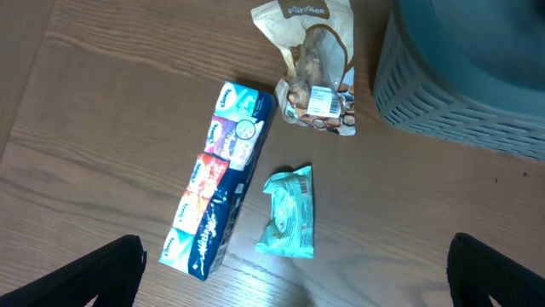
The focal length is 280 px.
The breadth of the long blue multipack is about 0.082 m.
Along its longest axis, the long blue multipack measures 0.260 m.
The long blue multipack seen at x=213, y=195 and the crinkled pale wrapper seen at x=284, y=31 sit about 0.249 m from each other.
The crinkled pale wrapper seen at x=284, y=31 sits 0.391 m from the camera.
